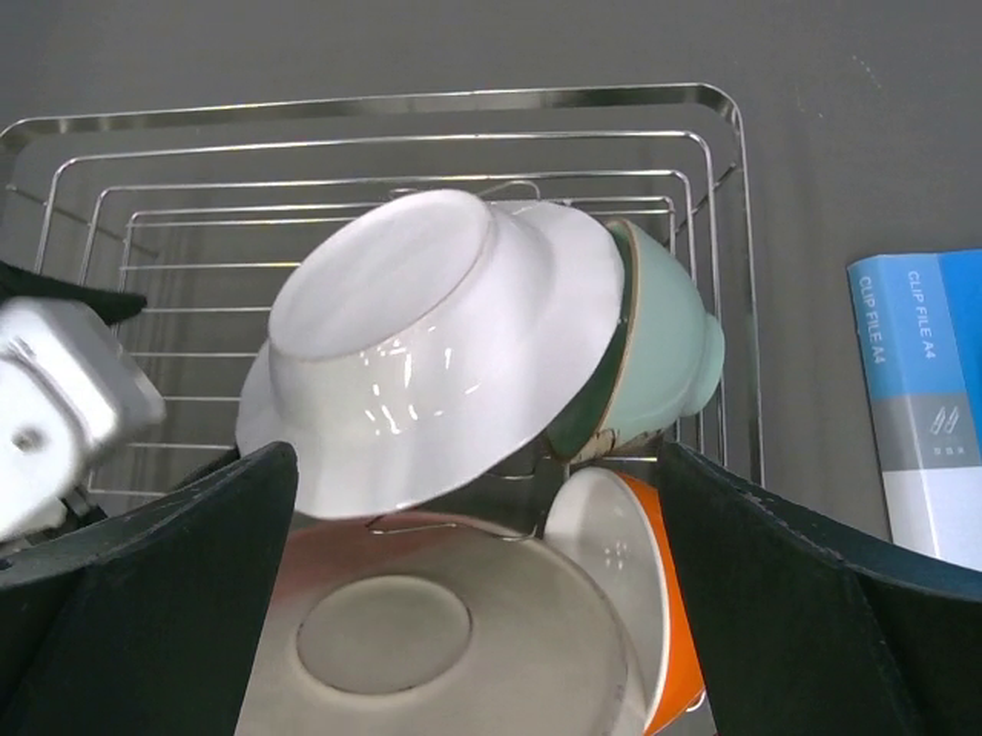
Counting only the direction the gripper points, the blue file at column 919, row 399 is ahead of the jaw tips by 12.3 cm.
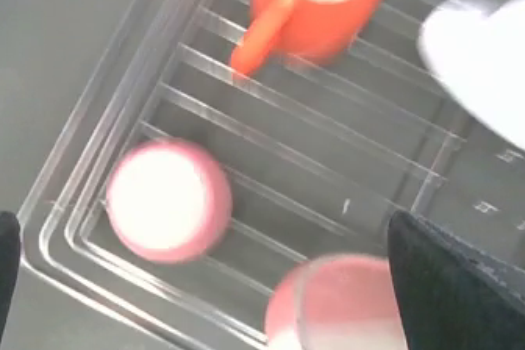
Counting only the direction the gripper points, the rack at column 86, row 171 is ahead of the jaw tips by 19.3 cm.
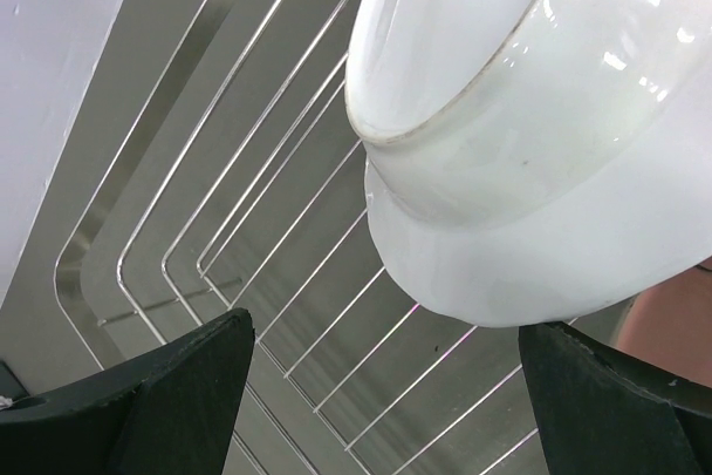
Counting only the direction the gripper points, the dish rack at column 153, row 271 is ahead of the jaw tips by 14.5 cm.
